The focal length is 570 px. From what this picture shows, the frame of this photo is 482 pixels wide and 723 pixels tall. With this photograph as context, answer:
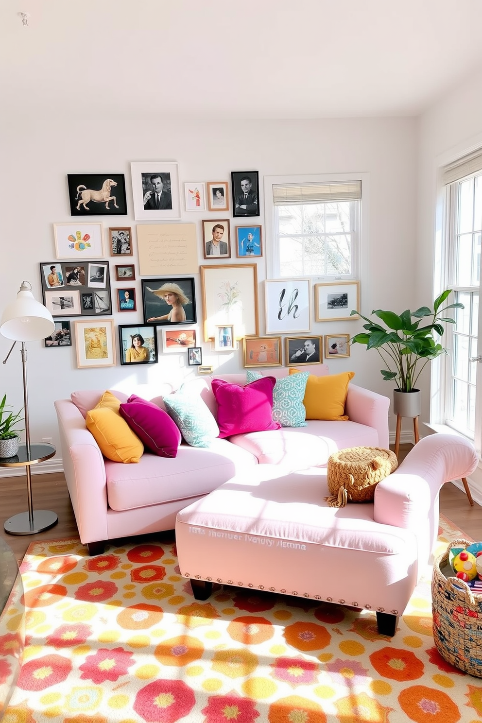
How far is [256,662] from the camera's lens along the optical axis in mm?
2125

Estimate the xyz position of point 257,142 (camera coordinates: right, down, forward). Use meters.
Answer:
(0.13, -1.71, 4.42)

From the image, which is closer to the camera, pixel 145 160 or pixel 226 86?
pixel 226 86

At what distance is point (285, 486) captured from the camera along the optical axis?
2746 millimetres

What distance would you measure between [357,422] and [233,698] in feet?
7.59

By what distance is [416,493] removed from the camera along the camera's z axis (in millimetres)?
2279

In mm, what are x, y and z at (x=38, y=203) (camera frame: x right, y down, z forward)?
(-1505, -1172, 4203)

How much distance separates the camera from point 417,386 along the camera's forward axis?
15.7ft

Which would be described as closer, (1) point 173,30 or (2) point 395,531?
(2) point 395,531

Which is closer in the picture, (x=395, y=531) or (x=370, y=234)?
(x=395, y=531)

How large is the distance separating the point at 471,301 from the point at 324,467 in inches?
64.1

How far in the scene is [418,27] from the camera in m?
2.90

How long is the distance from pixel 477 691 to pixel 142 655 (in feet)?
4.00

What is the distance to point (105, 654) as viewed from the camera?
2.20 m

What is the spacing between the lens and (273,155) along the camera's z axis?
4.45 m

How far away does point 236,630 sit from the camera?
7.64 feet

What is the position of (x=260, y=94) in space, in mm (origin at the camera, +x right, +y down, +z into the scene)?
(133, -1800, 3811)

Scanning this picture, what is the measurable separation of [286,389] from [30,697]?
246 centimetres

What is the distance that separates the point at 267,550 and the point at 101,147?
3.25 metres

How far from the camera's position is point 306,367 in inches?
173

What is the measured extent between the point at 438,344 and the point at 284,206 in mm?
1641

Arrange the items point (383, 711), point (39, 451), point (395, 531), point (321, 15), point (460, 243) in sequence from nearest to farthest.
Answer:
point (383, 711), point (395, 531), point (321, 15), point (39, 451), point (460, 243)

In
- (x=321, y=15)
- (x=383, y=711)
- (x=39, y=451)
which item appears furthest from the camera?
(x=39, y=451)
